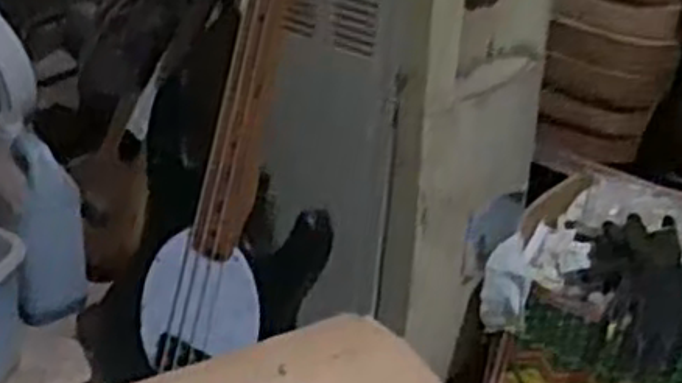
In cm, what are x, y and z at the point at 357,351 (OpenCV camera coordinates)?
(1.5, 15.2, 96.5)

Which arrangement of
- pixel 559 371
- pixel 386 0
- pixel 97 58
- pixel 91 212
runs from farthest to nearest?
pixel 97 58 > pixel 91 212 > pixel 559 371 > pixel 386 0

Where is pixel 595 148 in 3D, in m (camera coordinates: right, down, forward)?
(0.434, -0.072, 1.794)

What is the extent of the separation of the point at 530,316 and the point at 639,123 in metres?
0.506

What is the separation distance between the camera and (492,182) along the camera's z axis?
1.437 metres

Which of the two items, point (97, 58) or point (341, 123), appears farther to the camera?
point (97, 58)

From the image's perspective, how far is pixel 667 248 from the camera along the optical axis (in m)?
1.402

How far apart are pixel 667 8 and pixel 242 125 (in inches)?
31.87

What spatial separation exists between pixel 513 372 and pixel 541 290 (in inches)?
5.82

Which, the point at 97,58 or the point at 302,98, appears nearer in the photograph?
the point at 302,98

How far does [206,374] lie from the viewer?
3.111 feet

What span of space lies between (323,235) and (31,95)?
33.35 inches

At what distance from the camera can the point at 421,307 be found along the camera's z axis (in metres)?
1.423

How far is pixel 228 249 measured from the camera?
1.191m

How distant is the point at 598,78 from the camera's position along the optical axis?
176.3 centimetres

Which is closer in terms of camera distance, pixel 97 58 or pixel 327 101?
pixel 327 101

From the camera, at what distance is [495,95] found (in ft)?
4.460

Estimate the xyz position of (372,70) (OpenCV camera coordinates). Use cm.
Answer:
(3.9, -15.2, 129.9)

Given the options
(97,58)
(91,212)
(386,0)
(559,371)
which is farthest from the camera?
(97,58)

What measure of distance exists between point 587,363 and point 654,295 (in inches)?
5.12

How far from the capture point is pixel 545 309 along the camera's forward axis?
1.364 meters

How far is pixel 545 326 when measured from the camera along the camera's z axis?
54.00 inches

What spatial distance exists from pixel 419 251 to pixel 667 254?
0.328 metres
